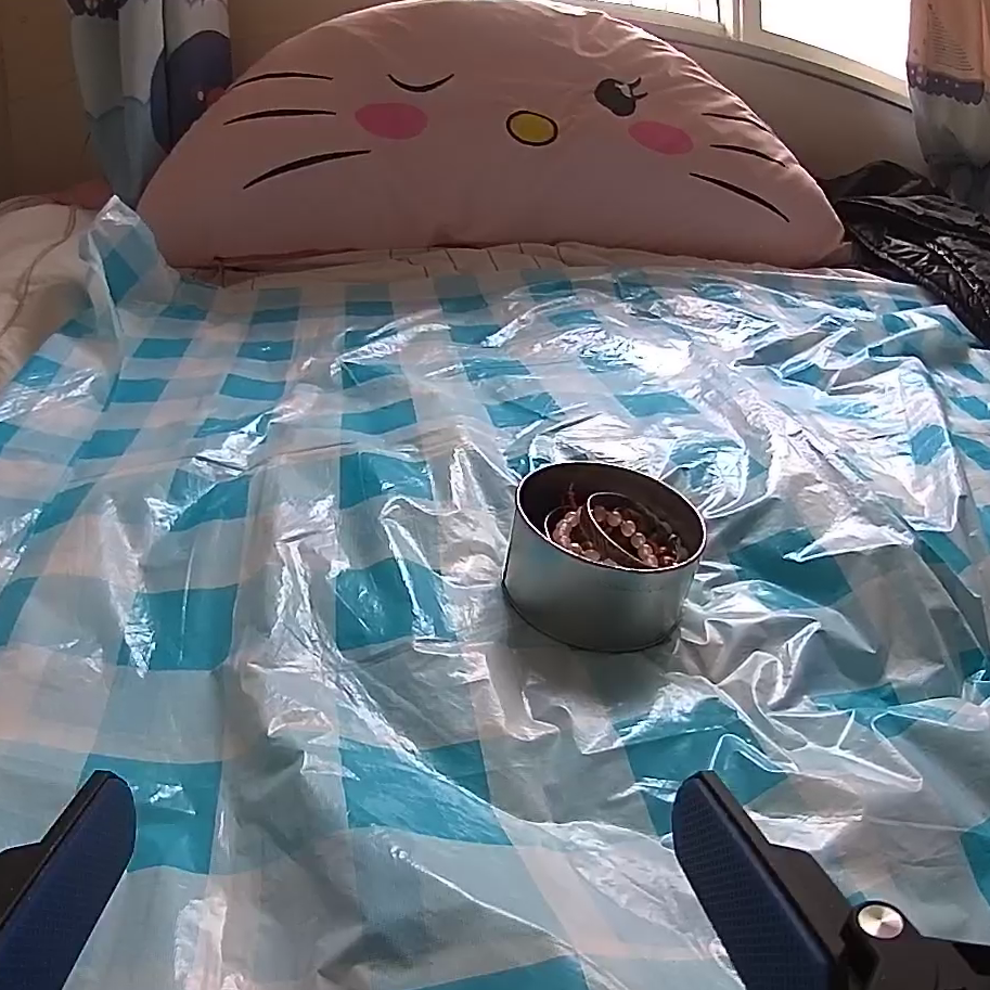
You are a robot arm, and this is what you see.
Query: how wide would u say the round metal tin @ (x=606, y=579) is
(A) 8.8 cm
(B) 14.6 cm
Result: A
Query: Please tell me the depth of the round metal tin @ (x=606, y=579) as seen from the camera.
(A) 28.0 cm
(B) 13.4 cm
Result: A
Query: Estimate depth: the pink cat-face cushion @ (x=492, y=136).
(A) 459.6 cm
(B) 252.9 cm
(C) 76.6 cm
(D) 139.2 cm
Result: C
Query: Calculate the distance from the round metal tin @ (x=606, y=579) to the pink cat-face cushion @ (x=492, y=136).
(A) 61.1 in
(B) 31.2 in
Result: B
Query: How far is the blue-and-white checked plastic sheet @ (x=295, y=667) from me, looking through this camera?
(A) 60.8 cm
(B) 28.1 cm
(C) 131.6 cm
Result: B
